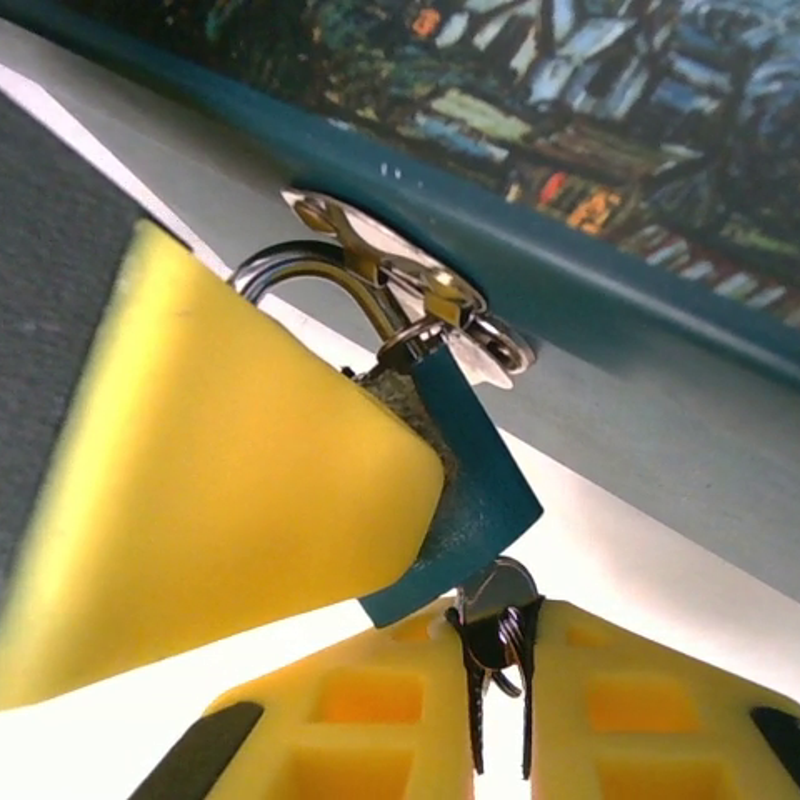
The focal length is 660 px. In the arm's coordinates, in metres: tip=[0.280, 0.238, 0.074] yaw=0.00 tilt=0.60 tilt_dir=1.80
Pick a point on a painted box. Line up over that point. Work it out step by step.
Painted box: at (765, 150)
Going straight down, the gripper lands at: (542, 573)
Offset right in the image ≈ 0.025 m
Offset up in the image ≈ 0.045 m
Image right, in the arm's axes = (cos(yaw), sin(yaw)) = (cos(0.00), sin(0.00)) = (1.000, 0.000)
Image up, in the arm's axes = (-sin(yaw), cos(yaw)) = (0.000, 1.000)
Move = offset right * image right + offset up * image up = 0.025 * (1.000, 0.000) + 0.045 * (0.000, 1.000) = (0.025, 0.045) m
New position = tip + move = (0.280, 0.238) + (0.025, 0.045) = (0.305, 0.283) m
Length of the move = sqrt(0.025^2 + 0.045^2) = 0.051 m
Already lined up (within 0.02 m)? 0.051 >= 0.02, so no
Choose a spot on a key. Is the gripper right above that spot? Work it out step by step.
Key: at (502, 587)
Going straight down, the gripper lands at: (542, 573)
Offset right in the image ≈ 0.001 m
Offset up in the image ≈ 0.008 m, after correcting for the viewing angle (in raw pixels, the point is below the landing spot)
Image right, in the arm's axes = (cos(yaw), sin(yaw)) = (cos(0.00), sin(0.00)) = (1.000, 0.000)
Image up, in the arm's axes = (-sin(yaw), cos(yaw)) = (0.000, 1.000)
Move = offset right * image right + offset up * image up = 0.001 * (1.000, 0.000) + 0.008 * (0.000, 1.000) = (0.001, 0.008) m
New position = tip + move = (0.280, 0.238) + (0.001, 0.008) = (0.281, 0.246) m
Length of the move = sqrt(0.001^2 + 0.008^2) = 0.008 m
Lined up (within 0.02 m)? 0.008 < 0.02, so yes
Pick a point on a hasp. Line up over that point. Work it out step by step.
Hasp: at (440, 307)
Going straight down, the gripper lands at: (542, 573)
Offset right in the image ≈ -0.003 m
Offset up in the image ≈ 0.040 m
Image right, in the arm's axes = (cos(yaw), sin(yaw)) = (cos(0.00), sin(0.00)) = (1.000, 0.000)
Image up, in the arm's axes = (-sin(yaw), cos(yaw)) = (0.000, 1.000)
Move = offset right * image right + offset up * image up = -0.003 * (1.000, 0.000) + 0.040 * (0.000, 1.000) = (-0.003, 0.040) m
New position = tip + move = (0.280, 0.238) + (-0.003, 0.040) = (0.277, 0.278) m
Length of the move = sqrt((-0.003)^2 + 0.040^2) = 0.040 m
Already lined up (within 0.02 m)? 0.040 >= 0.02, so no
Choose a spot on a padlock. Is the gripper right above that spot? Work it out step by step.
Padlock: at (467, 475)
Going straight down, the gripper lands at: (542, 573)
Offset right in the image ≈ -0.002 m
Offset up in the image ≈ 0.023 m
Image right, in the arm's axes = (cos(yaw), sin(yaw)) = (cos(0.00), sin(0.00)) = (1.000, 0.000)
Image up, in the arm's axes = (-sin(yaw), cos(yaw)) = (0.000, 1.000)
Move = offset right * image right + offset up * image up = -0.002 * (1.000, 0.000) + 0.023 * (0.000, 1.000) = (-0.002, 0.023) m
New position = tip + move = (0.280, 0.238) + (-0.002, 0.023) = (0.278, 0.261) m
Length of the move = sqrt((-0.002)^2 + 0.023^2) = 0.023 m
Lined up (within 0.02 m)? 0.023 >= 0.02, so no
